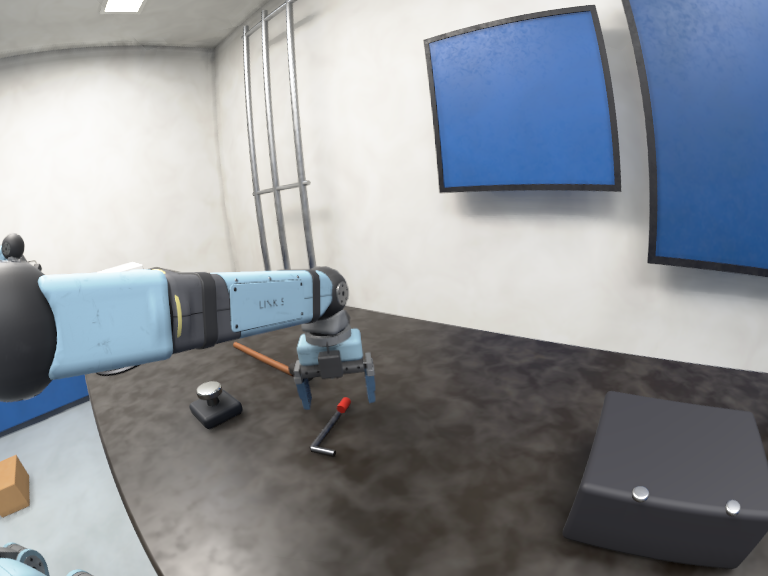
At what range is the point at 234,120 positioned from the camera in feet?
10.219

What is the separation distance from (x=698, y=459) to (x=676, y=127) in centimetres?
142.3

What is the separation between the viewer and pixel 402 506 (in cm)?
35.4

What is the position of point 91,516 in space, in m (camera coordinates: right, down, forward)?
(-1.509, 1.179, 1.081)

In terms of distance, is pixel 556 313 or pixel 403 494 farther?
pixel 556 313

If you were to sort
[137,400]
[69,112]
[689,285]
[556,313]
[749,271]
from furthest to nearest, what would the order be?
1. [69,112]
2. [556,313]
3. [689,285]
4. [749,271]
5. [137,400]

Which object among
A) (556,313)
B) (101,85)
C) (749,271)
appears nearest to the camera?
(749,271)

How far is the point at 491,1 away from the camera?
137.9 cm

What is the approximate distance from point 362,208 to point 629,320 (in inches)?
70.36

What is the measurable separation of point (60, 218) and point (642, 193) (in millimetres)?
4260

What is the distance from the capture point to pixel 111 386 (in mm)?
647

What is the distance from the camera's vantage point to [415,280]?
223.9 centimetres

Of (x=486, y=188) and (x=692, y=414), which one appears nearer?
(x=692, y=414)

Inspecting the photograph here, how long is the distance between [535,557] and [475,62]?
184.2 cm

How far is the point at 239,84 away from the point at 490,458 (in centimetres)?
374.8

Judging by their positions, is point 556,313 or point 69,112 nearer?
point 556,313

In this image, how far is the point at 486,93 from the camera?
146.6cm

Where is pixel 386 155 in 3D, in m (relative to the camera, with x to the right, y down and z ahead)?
(0.016, -0.836, 2.111)

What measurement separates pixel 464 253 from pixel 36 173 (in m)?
3.693

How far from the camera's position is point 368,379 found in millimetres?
526

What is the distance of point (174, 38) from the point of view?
2.557 m

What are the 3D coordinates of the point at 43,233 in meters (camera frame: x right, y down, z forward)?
(-3.083, -0.493, 2.086)

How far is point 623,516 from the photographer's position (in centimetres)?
21.8
